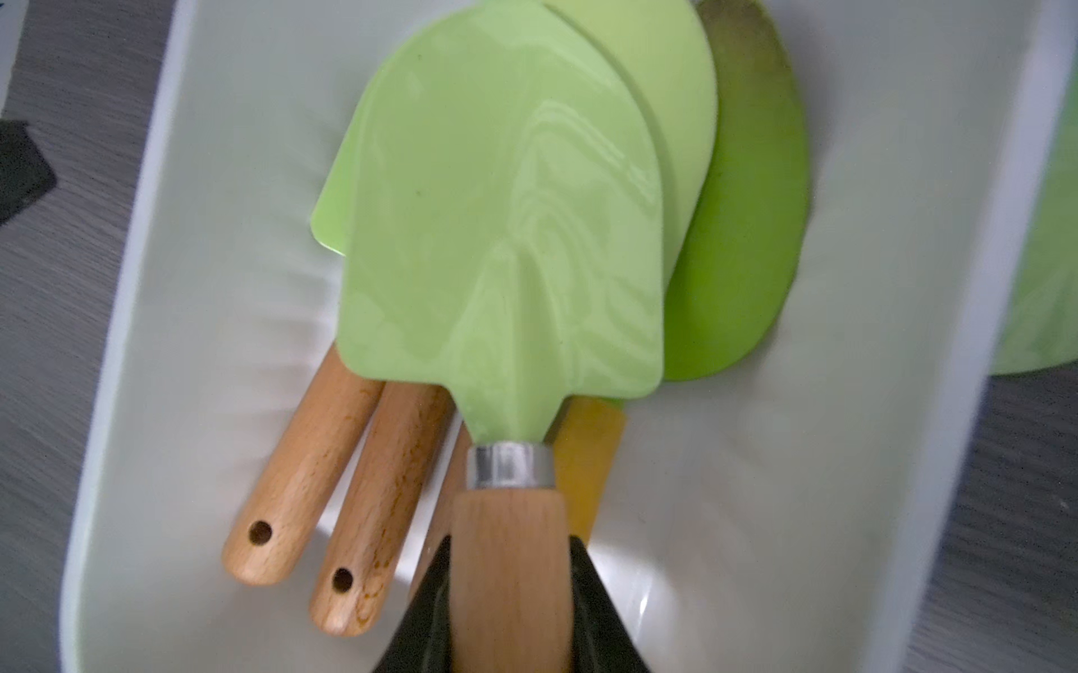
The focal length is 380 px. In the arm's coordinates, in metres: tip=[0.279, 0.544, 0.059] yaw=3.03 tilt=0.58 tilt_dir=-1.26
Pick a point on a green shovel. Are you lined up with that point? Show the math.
Green shovel: pixel (502, 233)
Where the gripper would land: (522, 554)
Error right in the picture ≈ -0.002 m
Error up in the picture ≈ 0.072 m
Picture right, in the arm's axes = (cos(yaw), sin(yaw)) = (cos(3.03), sin(3.03)) = (-0.994, 0.111)
Picture up, in the arm's axes = (-sin(yaw), cos(yaw)) = (-0.111, -0.994)
Move = error right * picture right + error up * picture up = -0.002 * (-0.994, 0.111) + 0.072 * (-0.111, -0.994) = (-0.006, -0.072) m
New position = tip + move = (0.279, 0.544) + (-0.006, -0.072) = (0.273, 0.472) m
Distance to move = sqrt((-0.006)^2 + (-0.072)^2) = 0.072 m
Lined up (within 0.02 m)? 0.072 >= 0.02, so no
